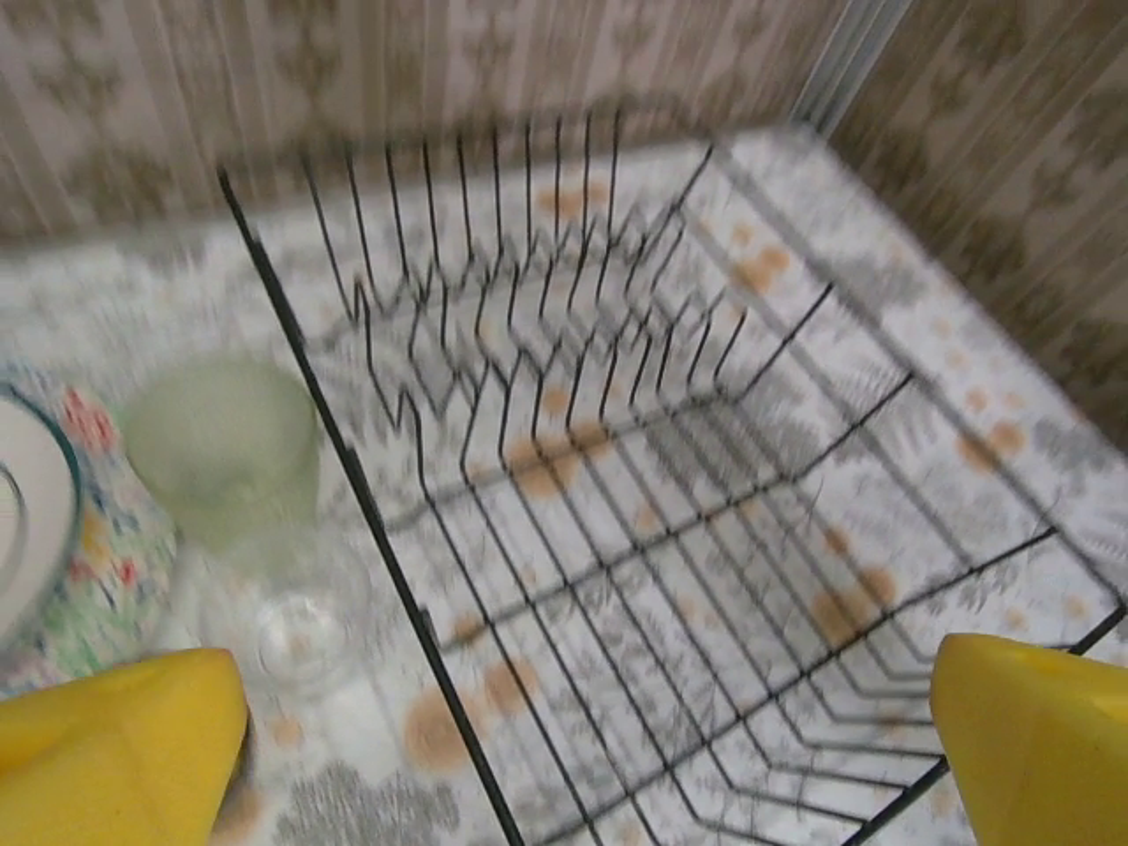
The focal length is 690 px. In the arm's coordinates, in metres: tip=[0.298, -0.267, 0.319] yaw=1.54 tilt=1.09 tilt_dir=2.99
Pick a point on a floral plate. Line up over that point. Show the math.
Floral plate: pixel (103, 608)
Spot straight below the gripper: (442, 843)
Offset right in the picture ≈ -0.181 m
Offset up in the picture ≈ 0.097 m
Picture right, in the arm's axes = (cos(yaw), sin(yaw)) = (cos(1.54), sin(1.54)) = (0.031, 1.000)
Picture up, in the arm's axes = (-sin(yaw), cos(yaw)) = (-1.000, 0.031)
Move = offset right × picture right + offset up × picture up = -0.181 × (0.031, 1.000) + 0.097 × (-1.000, 0.031) = (-0.103, -0.178) m
Goal = tip + move = (0.298, -0.267) + (-0.103, -0.178) = (0.195, -0.445) m
Distance to move = √((-0.103)² + (-0.178)²) = 0.206 m
Lined up to begin with (within 0.02 m)? 0.206 ≥ 0.02, so no
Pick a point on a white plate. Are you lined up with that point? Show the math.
White plate: pixel (41, 485)
Spot straight below the gripper: (442, 843)
Offset right in the picture ≈ -0.227 m
Offset up in the picture ≈ 0.156 m
Picture right, in the arm's axes = (cos(yaw), sin(yaw)) = (cos(1.54), sin(1.54)) = (0.031, 1.000)
Picture up, in the arm's axes = (-sin(yaw), cos(yaw)) = (-1.000, 0.031)
Move = offset right × picture right + offset up × picture up = -0.227 × (0.031, 1.000) + 0.156 × (-1.000, 0.031) = (-0.163, -0.222) m
Goal = tip + move = (0.298, -0.267) + (-0.163, -0.222) = (0.135, -0.489) m
Distance to move = √((-0.163)² + (-0.222)²) = 0.275 m
Lined up (within 0.02 m)? 0.275 ≥ 0.02, so no
